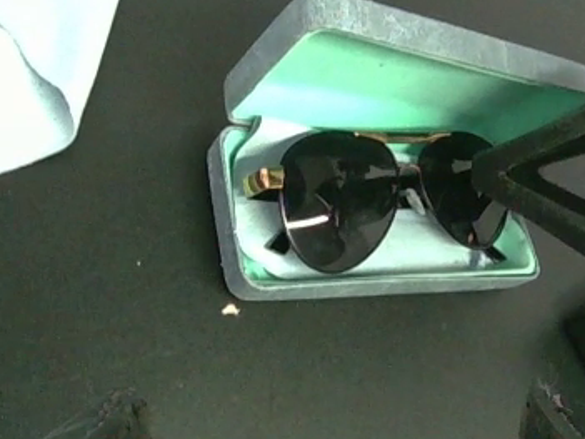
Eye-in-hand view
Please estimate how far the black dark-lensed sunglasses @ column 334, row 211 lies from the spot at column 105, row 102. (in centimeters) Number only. 9.5
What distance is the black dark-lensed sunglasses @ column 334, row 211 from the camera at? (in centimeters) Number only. 25.6
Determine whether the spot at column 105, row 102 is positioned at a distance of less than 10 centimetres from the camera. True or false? False.
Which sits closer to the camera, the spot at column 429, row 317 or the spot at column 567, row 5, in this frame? spot at column 429, row 317
